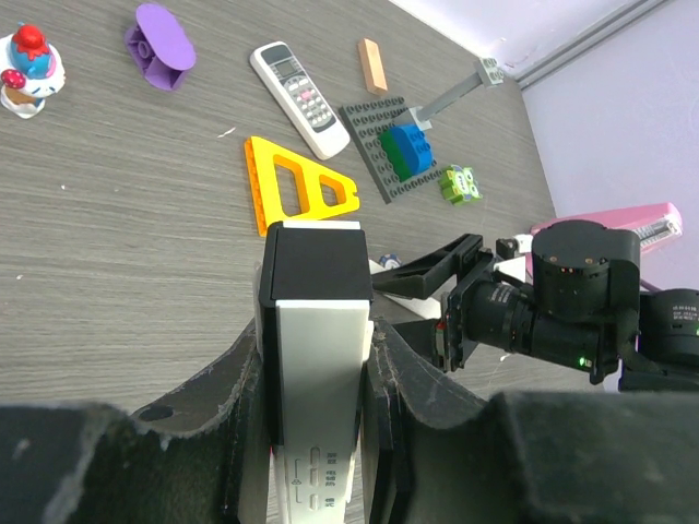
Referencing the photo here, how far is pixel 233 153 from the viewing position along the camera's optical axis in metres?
0.440

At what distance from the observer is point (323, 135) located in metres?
0.508

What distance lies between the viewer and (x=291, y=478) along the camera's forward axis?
0.403 feet

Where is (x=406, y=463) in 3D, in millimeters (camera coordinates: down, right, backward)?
(28, 8, -65)

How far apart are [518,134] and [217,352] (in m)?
0.742

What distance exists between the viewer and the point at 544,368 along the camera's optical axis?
693mm

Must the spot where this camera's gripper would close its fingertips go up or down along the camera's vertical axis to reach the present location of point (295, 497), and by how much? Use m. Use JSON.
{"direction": "down", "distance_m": 0.046}

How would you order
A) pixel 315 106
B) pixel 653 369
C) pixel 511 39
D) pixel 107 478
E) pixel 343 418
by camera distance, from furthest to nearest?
1. pixel 511 39
2. pixel 315 106
3. pixel 653 369
4. pixel 343 418
5. pixel 107 478

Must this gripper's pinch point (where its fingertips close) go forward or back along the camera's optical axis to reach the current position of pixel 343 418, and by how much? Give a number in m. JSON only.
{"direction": "back", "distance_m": 0.039}

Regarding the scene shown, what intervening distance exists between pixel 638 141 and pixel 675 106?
0.073m

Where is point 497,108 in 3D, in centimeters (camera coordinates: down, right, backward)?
(-28.0, 26.9, -86.7)

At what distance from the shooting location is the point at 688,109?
0.788 m

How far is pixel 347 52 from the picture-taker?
0.613 meters

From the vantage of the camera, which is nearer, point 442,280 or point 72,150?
point 72,150

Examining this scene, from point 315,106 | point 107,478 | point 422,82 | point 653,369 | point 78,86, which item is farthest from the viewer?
point 422,82

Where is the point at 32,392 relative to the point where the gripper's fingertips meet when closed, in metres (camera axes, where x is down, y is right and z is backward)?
(0.062, -0.187, -0.132)

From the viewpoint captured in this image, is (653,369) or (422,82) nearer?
(653,369)

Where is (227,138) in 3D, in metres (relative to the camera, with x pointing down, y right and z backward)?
(-0.117, -0.115, -0.441)

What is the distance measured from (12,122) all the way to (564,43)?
952mm

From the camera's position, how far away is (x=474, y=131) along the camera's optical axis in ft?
2.556

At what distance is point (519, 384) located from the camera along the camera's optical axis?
0.634m

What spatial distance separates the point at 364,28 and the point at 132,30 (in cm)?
36.0

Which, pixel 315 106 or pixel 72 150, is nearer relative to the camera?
pixel 72 150

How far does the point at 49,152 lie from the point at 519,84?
92.9 cm

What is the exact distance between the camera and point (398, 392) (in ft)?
0.277

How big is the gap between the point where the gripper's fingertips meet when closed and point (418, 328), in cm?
33.2

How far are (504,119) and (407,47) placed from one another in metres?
0.255
